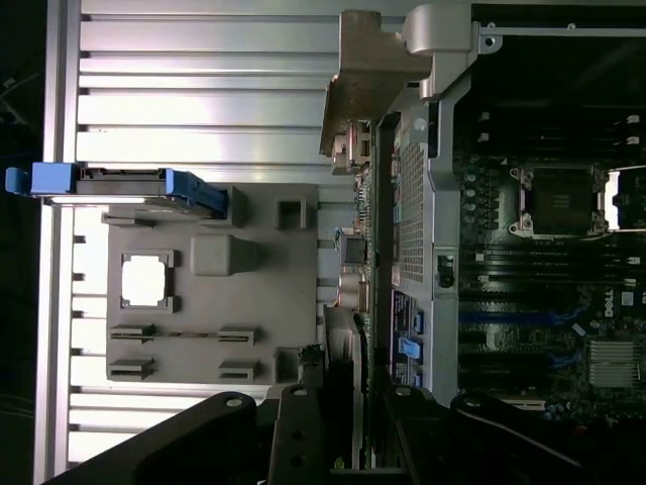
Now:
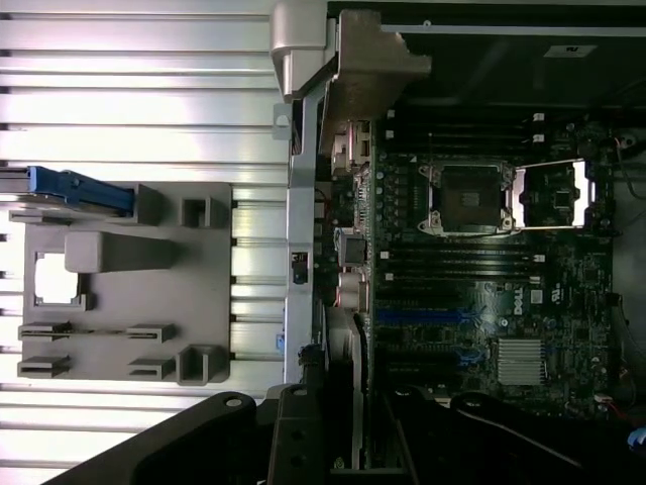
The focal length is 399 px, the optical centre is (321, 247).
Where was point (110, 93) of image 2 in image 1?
[192, 94]
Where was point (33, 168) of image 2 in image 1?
[167, 170]
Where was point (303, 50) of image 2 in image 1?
[446, 52]
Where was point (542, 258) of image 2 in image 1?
[637, 260]
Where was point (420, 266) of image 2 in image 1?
[511, 268]
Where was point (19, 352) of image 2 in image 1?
[101, 354]
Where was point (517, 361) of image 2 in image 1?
[609, 363]
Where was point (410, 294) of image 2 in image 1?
[501, 296]
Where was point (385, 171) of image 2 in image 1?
[476, 173]
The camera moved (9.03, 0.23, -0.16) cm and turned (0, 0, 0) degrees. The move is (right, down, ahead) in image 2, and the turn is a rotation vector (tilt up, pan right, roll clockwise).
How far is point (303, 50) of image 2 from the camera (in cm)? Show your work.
Match in image 1: (446, 52)
Lens distortion: small
Without the rotation = (446, 52) rotated by (0, 0, 0) degrees = (446, 52)
Parallax in x = 446 - 303 = 143 px
Pixels from centre = 446 - 321 = 125 px
Depth = (focal length * move right - pixels from centre * move ahead) / parallax = (399 * 9.03 - 125 * (-0.16)) / 143 = (3602.97 - (-20)) / 143 = 3622.97 / 143 = 25.3 cm
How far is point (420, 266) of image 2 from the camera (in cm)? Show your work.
Match in image 1: (511, 268)
Lens distortion: small
Without the rotation = (511, 268) rotated by (0, 0, 0) degrees = (511, 268)
Parallax in x = 511 - 420 = 91 px
Pixels from centre = 511 - 321 = 190 px
Depth = (focal length * move right - pixels from centre * move ahead) / parallax = (399 * 9.03 - 190 * (-0.16)) / 91 = (3602.97 - (-30.4)) / 91 = 3633.37 / 91 = 39.9 cm
